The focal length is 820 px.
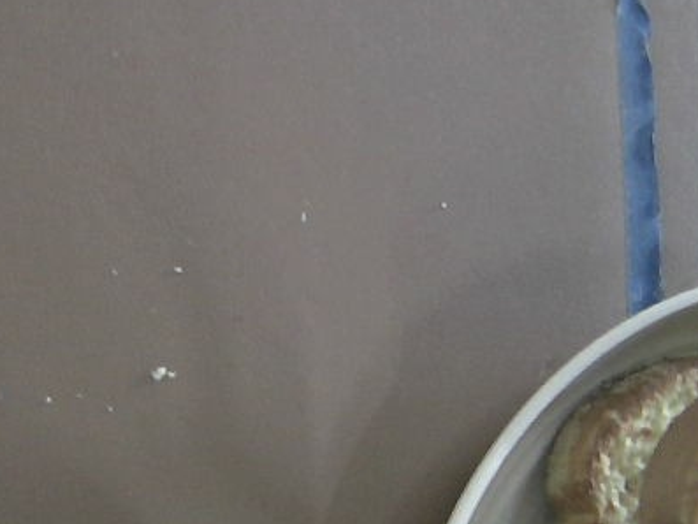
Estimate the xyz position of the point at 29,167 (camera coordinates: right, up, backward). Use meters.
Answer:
(-0.072, 0.021, -0.181)

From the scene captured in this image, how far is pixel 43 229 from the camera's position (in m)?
0.180

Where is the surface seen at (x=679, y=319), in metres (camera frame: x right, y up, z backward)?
(0.079, -0.014, -0.202)

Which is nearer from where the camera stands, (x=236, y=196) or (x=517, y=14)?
(x=236, y=196)

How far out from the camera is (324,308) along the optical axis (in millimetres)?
193

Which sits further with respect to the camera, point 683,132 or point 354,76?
point 683,132

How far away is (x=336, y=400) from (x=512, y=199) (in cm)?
6.7

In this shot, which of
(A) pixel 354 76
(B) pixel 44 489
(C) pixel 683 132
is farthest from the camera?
(C) pixel 683 132

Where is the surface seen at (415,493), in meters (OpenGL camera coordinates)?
(0.016, -0.055, -0.193)

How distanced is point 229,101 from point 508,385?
9.7 cm

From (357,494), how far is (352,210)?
0.068 m

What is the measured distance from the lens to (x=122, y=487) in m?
0.177

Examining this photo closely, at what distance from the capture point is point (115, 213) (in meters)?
0.184

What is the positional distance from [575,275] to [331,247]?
0.064 m

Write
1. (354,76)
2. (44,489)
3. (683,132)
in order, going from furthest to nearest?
(683,132) → (354,76) → (44,489)

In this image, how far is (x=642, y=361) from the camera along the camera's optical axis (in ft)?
0.655

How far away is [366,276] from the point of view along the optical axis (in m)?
0.197

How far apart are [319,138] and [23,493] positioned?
0.105 meters

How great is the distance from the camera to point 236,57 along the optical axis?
0.196 metres

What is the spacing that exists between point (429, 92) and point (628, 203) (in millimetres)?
60

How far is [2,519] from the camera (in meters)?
0.170

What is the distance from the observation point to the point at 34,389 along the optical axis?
0.175m
